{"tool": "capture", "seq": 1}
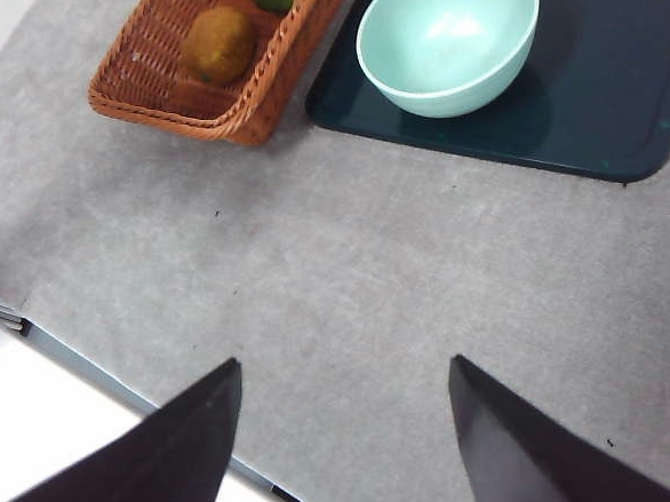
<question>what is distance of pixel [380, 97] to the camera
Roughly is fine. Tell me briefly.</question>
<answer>408 mm, roughly.</answer>
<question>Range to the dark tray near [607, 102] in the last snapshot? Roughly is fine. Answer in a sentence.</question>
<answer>I'd estimate 330 mm.</answer>
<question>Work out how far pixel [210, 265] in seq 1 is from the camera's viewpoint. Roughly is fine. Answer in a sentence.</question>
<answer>I'd say 412 mm.</answer>
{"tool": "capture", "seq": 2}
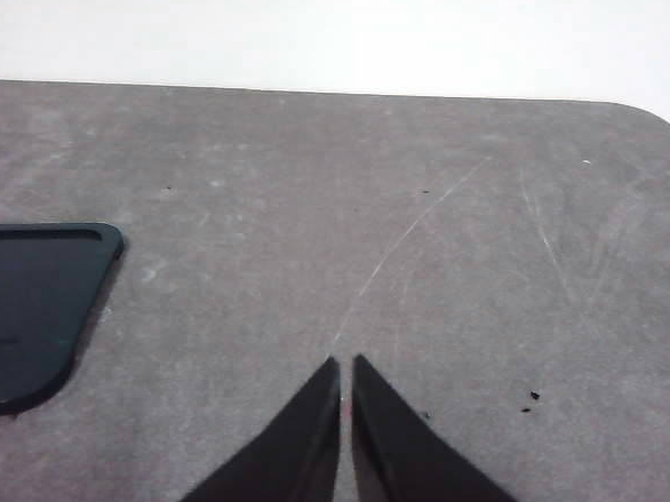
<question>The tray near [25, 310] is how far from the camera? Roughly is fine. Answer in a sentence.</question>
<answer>It's about 300 mm away.</answer>
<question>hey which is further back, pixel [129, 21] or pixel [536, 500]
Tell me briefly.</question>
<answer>Farther: pixel [129, 21]</answer>
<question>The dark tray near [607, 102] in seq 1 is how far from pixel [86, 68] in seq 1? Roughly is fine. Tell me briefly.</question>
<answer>Looks like 538 mm.</answer>
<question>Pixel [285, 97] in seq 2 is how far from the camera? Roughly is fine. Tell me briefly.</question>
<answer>673 mm from the camera.</answer>
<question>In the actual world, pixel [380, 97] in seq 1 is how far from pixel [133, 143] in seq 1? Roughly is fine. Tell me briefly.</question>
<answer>About 253 mm, straight-line.</answer>
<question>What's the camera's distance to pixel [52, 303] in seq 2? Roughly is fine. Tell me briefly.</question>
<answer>About 306 mm.</answer>
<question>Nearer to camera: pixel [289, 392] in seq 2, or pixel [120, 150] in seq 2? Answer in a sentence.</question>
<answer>I'd say pixel [289, 392] in seq 2.</answer>
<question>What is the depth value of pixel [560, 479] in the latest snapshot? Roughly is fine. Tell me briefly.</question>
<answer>Looks like 234 mm.</answer>
